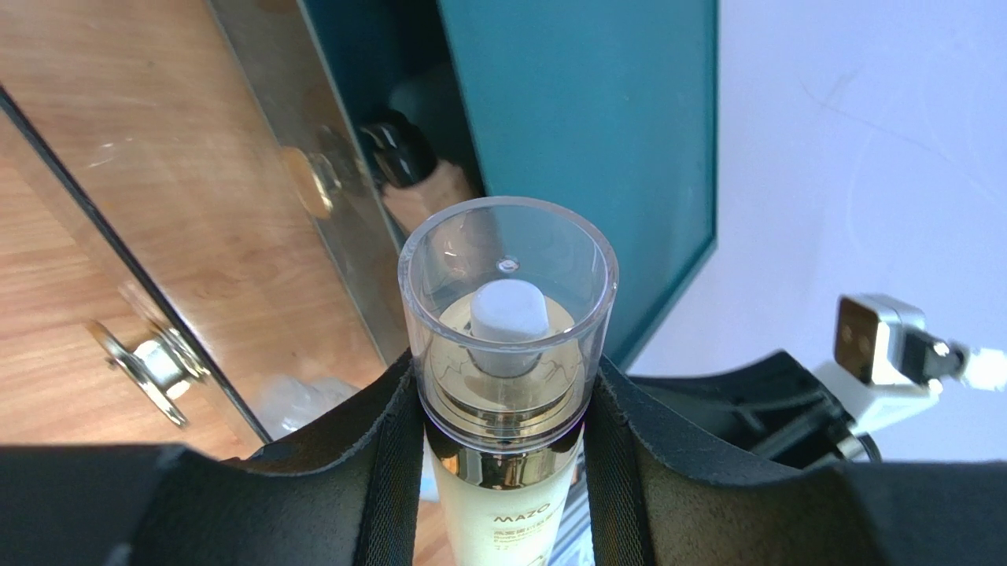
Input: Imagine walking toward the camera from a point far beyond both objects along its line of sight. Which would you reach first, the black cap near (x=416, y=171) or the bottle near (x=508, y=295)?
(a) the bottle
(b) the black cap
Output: (b) the black cap
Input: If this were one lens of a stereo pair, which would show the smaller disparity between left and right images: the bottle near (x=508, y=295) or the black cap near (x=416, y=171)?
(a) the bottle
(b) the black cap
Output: (b) the black cap
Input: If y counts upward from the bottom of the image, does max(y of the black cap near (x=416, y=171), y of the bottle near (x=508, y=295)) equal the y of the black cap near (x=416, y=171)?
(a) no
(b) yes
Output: (b) yes
